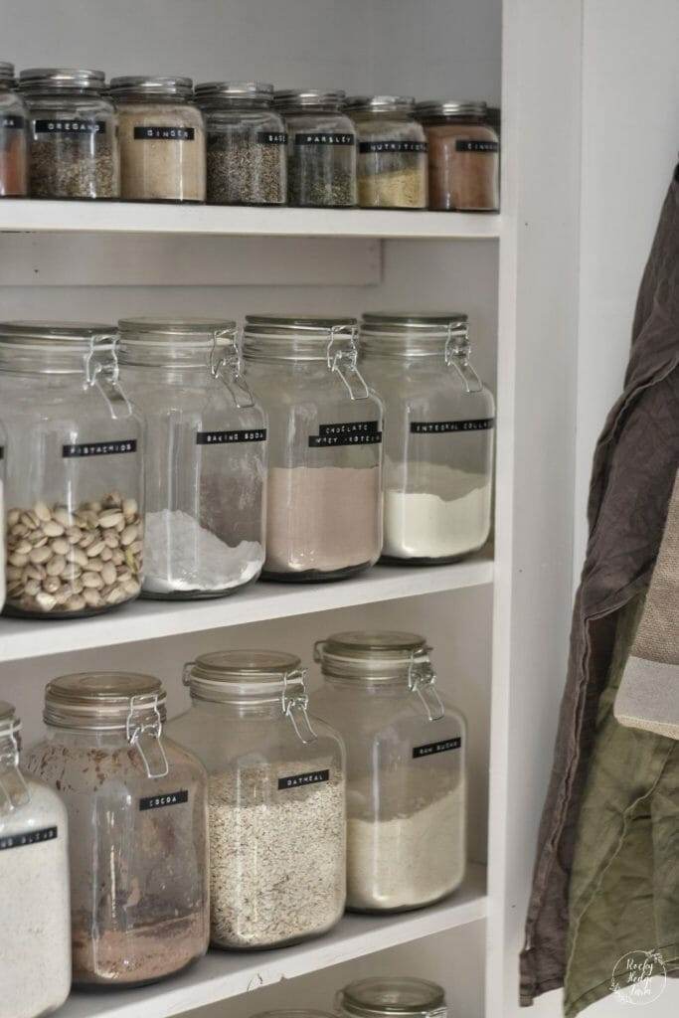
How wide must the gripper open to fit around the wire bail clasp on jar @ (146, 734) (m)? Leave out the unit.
0.030
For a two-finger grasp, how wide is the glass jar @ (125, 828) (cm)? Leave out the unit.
11.3
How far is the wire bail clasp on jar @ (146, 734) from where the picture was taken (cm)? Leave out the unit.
180.0
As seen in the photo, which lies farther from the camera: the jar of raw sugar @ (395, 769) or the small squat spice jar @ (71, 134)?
jar of raw sugar
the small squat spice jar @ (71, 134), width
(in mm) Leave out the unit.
68
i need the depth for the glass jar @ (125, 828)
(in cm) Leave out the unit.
176.8
